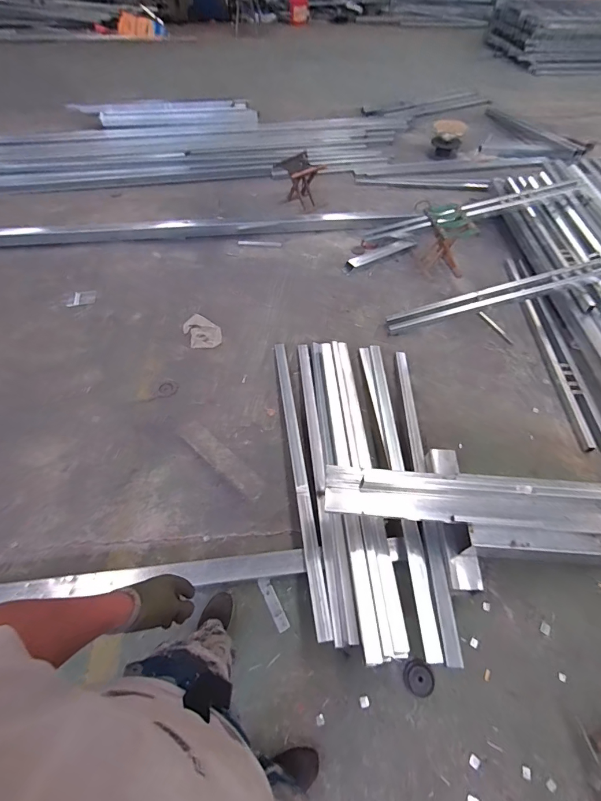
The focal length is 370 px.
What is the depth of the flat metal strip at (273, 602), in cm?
128.7
